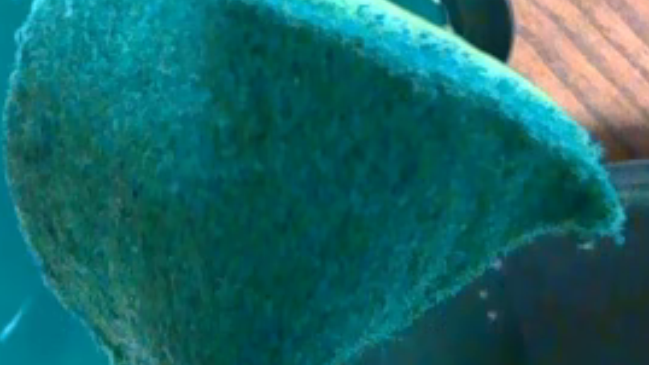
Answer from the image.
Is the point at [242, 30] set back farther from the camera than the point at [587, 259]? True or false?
false
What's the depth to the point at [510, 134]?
I'd say 3.1 inches.
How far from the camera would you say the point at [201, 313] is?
The point at [201, 313] sits about 3.0 inches away.
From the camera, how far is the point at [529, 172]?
Approximately 3.1 inches.
